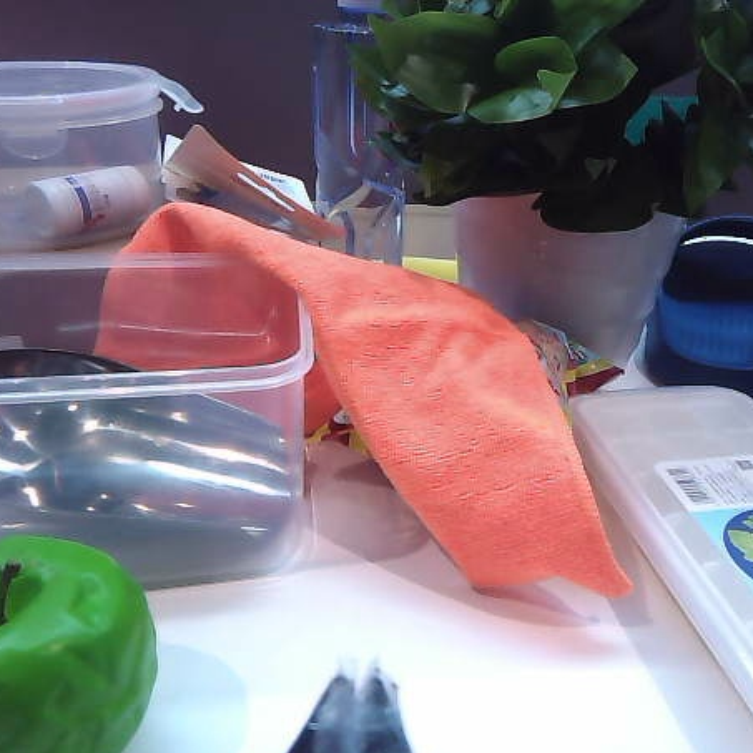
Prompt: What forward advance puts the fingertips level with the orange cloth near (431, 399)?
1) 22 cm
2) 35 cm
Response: 1

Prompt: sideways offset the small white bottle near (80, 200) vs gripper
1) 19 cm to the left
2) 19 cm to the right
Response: 1

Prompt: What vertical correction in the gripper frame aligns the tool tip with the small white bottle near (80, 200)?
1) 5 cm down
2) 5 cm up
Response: 1

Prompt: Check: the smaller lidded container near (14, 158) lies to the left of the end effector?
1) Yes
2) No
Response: 1

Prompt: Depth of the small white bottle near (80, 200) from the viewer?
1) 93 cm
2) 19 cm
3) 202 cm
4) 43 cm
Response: 4

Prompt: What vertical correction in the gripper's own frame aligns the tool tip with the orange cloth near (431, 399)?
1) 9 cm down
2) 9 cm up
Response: 1

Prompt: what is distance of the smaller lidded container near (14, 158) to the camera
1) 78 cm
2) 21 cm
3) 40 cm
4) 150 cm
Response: 3

